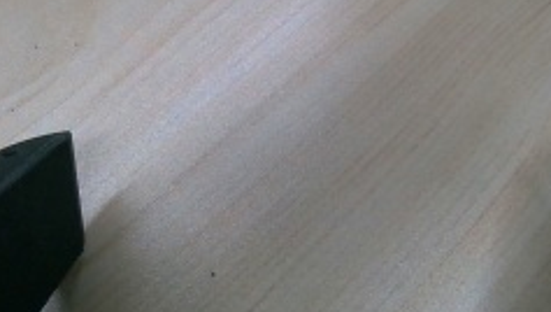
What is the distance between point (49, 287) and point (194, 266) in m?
0.03

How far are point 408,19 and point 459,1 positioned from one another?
0.01 m

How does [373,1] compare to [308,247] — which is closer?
[308,247]

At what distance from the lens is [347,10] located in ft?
0.38

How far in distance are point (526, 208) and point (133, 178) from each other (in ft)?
0.26

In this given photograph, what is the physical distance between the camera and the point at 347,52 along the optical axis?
112mm

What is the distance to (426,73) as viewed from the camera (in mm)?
110

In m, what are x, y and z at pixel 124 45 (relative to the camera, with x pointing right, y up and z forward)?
(-0.034, 0.025, 0.113)

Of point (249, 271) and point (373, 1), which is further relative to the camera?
point (373, 1)

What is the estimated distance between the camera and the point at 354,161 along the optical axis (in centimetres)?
10.3

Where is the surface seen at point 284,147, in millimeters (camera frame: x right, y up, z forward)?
(2, 2, 104)

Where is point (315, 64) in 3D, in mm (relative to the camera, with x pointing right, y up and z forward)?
(9, 21, 111)

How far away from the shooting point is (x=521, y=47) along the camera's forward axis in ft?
0.37

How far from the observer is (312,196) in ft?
0.33

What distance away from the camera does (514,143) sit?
104 millimetres

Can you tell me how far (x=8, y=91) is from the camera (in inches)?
4.27

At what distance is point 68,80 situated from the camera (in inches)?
4.31

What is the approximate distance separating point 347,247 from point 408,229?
1.2cm
